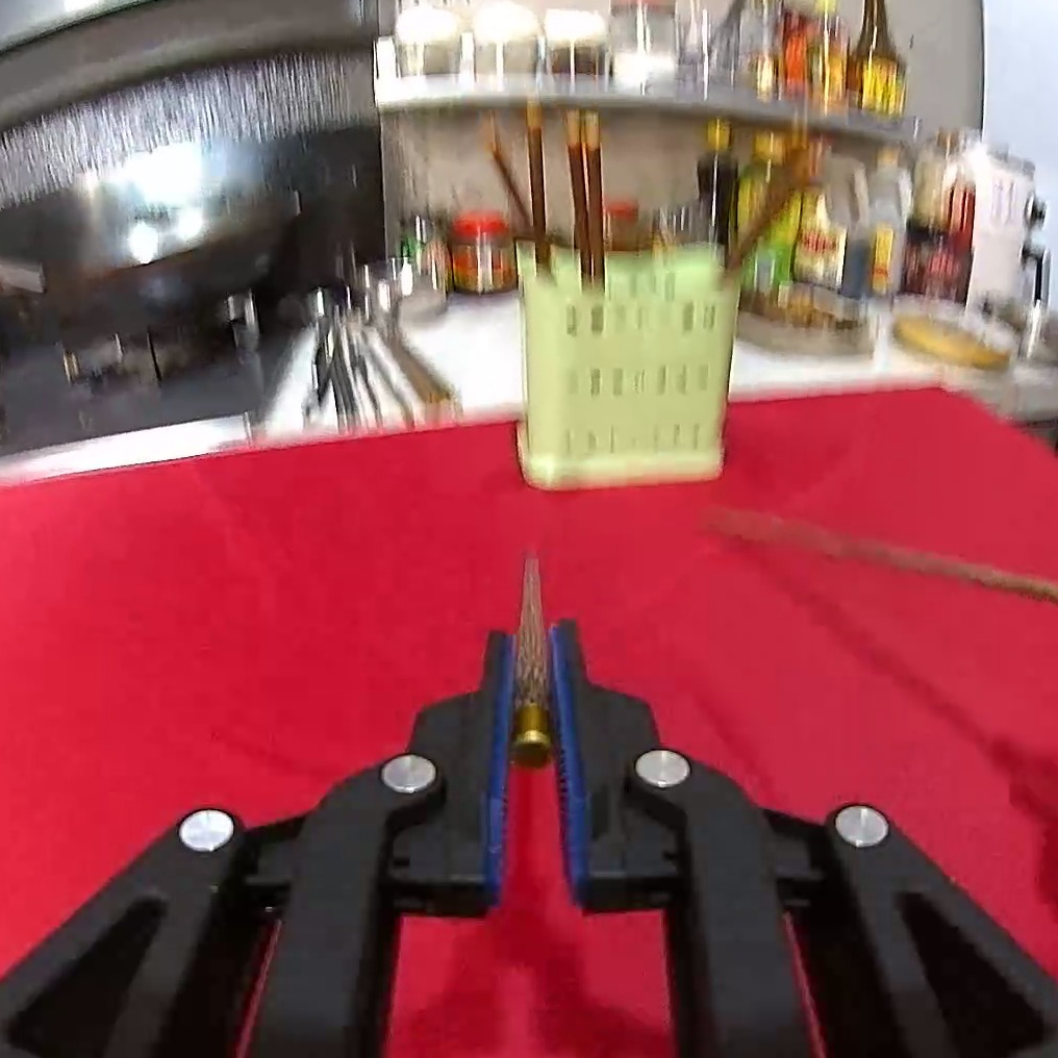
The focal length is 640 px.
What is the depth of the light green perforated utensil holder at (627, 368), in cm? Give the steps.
True size ≈ 13.2 cm
Opposite edges: (525, 368), (729, 368)
Apparent size = 729 - 525 = 204 px
Depth = focal length · true size / apparent size = 640 · 13.2 / 204 = 41.4 cm
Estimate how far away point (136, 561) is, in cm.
34.3
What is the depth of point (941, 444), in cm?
46.0
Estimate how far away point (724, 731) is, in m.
0.244
